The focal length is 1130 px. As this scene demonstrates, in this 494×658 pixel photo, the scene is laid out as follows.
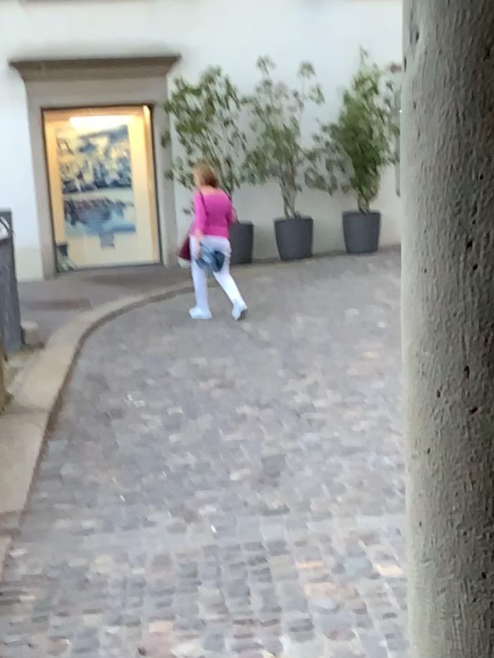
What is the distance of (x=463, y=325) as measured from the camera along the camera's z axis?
4.58 ft

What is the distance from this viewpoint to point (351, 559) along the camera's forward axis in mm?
4270

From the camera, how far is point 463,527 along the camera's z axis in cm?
143

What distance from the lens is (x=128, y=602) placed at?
4.09 meters

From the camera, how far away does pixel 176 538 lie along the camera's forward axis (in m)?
4.68

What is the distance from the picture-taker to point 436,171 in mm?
1402

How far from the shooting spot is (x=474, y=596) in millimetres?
1436
